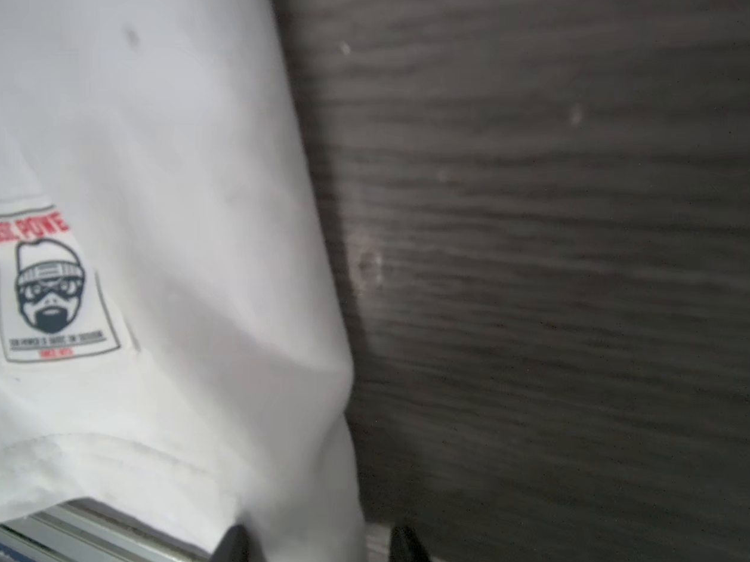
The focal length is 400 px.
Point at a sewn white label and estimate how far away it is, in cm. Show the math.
Position in the image: (54, 320)
Edge pixels: (32, 209), (64, 359)
Size in pixels = √((64 - 32)² + (359 - 209)²) = 153 px
Actual size ≈ 3.1 cm
Distance = focal length · actual size / size in pixels = 400 · 3.1 / 153 = 8.1 cm
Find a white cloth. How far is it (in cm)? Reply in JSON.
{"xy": [58, 261], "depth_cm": 8.1}
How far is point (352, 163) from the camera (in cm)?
6.1
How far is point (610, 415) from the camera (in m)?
0.064
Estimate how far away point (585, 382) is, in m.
0.063
